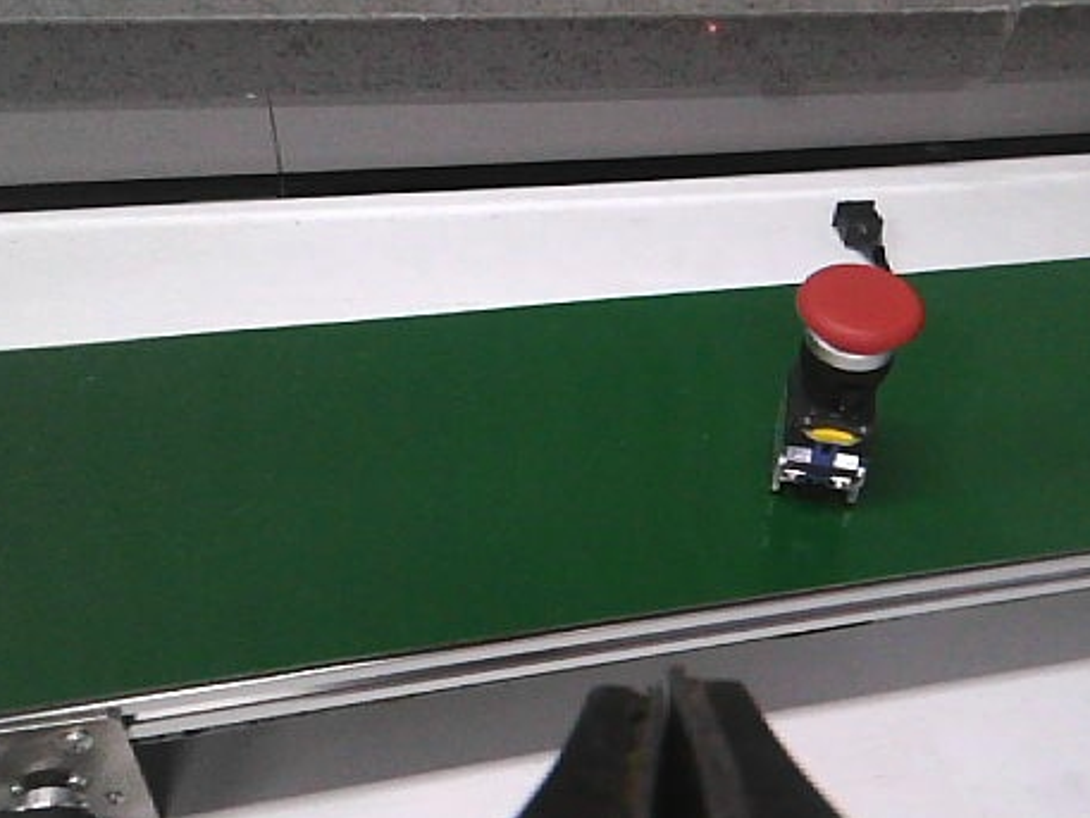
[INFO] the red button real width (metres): 0.037
